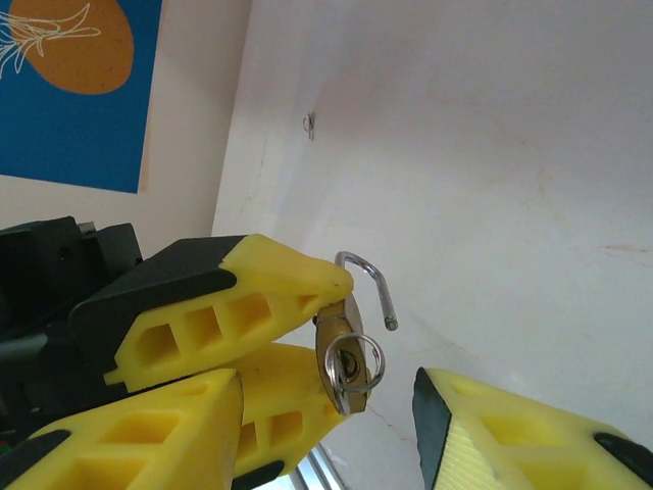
[INFO] the white counter at (490, 153) depth: 20.6 cm.
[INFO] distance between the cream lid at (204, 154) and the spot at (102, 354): Can't see any cream lid.
[INFO] the small brass padlock camera range: 10.8 cm.
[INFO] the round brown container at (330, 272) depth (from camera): No round brown container visible.
[INFO] the tiny silver key at (344, 390) depth value: 11.0 cm.
